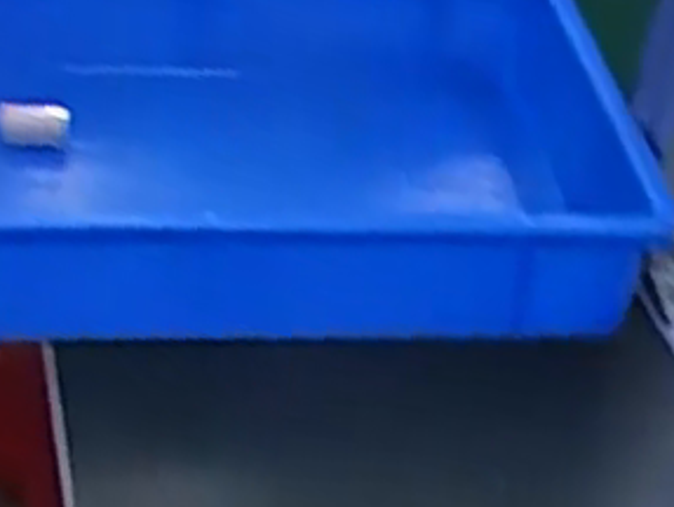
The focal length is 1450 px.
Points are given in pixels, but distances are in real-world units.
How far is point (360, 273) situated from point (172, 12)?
0.292 m

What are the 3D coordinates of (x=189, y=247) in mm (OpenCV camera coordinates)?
(-65, -3, 635)

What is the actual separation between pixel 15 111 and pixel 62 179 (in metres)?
0.046

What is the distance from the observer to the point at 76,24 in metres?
0.876

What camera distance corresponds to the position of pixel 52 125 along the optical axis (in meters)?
0.829

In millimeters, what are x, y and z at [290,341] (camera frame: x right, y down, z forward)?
(-22, 42, 681)

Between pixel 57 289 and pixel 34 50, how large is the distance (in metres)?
0.257

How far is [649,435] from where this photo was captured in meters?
0.675

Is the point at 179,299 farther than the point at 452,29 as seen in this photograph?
No

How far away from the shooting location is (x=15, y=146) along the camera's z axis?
82.5 cm

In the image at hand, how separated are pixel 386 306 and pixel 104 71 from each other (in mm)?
295

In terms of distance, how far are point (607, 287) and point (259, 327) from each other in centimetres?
16.6

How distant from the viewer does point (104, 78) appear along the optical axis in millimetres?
880

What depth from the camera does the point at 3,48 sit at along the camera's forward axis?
829mm

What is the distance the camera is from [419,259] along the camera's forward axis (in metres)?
0.657

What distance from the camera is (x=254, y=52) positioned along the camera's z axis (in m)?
0.887

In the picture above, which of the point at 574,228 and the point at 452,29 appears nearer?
the point at 574,228

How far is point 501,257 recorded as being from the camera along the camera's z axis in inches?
25.73

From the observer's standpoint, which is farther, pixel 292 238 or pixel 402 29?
pixel 402 29

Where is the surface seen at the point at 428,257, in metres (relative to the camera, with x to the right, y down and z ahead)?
(0.042, 0.002, 0.657)

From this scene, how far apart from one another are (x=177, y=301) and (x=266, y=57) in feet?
0.882
